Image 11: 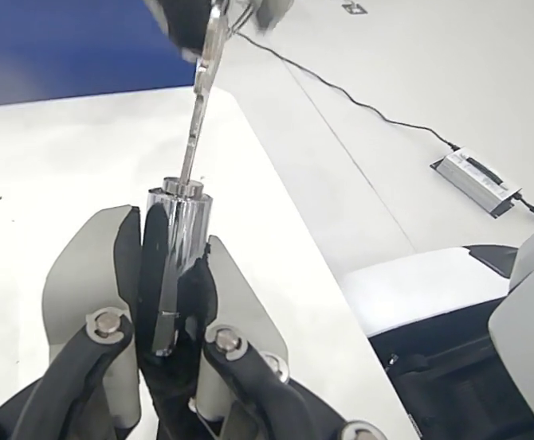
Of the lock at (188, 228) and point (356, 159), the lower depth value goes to the lock at (188, 228).
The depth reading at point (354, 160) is 1.59 metres.
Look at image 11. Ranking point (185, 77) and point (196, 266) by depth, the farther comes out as point (185, 77).
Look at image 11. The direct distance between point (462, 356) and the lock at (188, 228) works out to 0.80 metres.
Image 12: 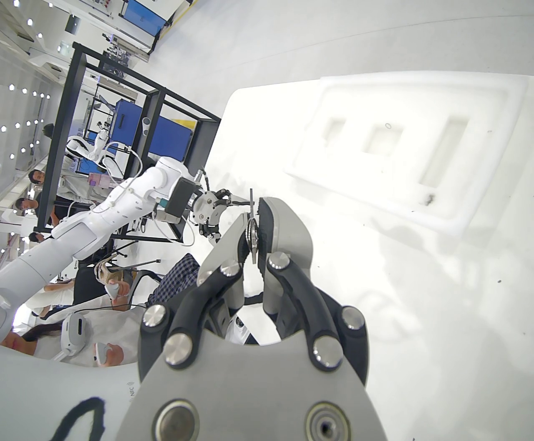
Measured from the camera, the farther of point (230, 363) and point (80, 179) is point (80, 179).
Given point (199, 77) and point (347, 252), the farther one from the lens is point (199, 77).
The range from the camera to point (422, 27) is 0.78 metres.
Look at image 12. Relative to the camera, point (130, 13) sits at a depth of 3.43 metres.
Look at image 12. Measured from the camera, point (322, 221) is 0.39 metres away.
